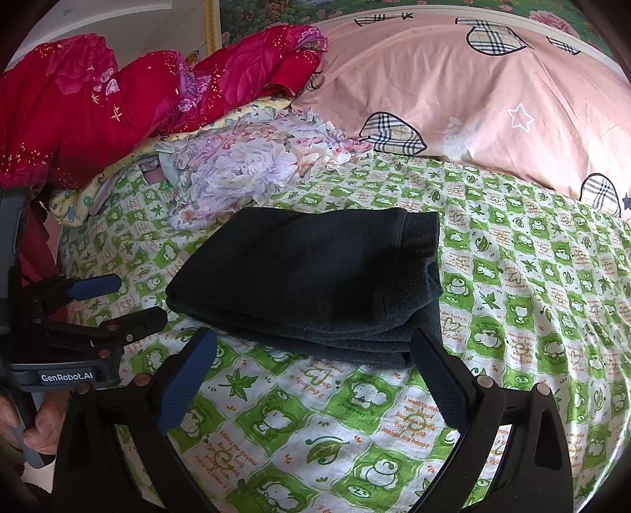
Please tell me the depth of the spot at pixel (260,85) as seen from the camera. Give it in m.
0.501 m

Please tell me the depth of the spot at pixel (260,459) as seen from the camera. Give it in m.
0.114 m

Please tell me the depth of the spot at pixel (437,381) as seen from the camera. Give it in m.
0.079 m

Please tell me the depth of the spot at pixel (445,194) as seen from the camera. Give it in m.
0.341 m

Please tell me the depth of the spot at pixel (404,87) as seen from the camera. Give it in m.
0.410 m

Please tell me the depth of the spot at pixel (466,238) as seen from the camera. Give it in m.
0.280 m

